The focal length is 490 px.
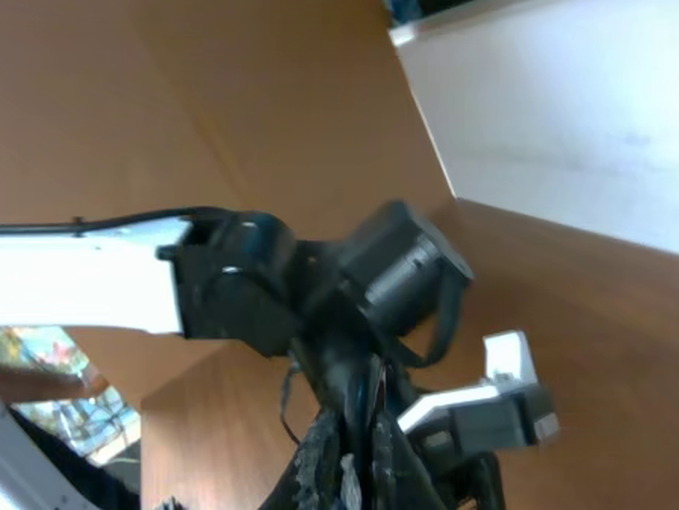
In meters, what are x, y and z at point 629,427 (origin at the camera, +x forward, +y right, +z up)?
(0.484, 0.298, -0.177)

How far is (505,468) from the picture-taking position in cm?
50.7

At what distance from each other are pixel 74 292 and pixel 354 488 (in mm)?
268

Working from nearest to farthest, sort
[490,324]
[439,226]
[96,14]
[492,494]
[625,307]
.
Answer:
[492,494] < [625,307] < [490,324] < [96,14] < [439,226]

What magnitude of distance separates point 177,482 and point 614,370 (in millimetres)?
611

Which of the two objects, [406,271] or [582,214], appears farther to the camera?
[582,214]

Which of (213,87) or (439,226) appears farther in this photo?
(439,226)

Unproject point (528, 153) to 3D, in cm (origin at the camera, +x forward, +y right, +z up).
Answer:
(83.2, 32.7, 17.5)

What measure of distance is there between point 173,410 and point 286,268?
2.316ft

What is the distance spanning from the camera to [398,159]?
1.090 m

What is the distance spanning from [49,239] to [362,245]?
17.9cm

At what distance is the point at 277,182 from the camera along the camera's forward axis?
1010mm

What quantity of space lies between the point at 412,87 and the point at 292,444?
2.515ft

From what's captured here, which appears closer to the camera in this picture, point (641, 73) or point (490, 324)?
point (641, 73)

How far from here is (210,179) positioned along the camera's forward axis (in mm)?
965

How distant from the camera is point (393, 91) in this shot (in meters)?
1.049

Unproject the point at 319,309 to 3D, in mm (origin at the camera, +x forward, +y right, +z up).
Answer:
(298, -11, -33)

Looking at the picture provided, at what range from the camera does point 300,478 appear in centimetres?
6.6

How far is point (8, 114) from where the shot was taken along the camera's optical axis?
834 mm

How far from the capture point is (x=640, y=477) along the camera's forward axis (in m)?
0.439

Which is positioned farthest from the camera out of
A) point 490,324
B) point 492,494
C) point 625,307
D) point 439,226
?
point 439,226

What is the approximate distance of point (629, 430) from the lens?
0.481 metres

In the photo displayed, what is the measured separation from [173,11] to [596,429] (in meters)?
0.913
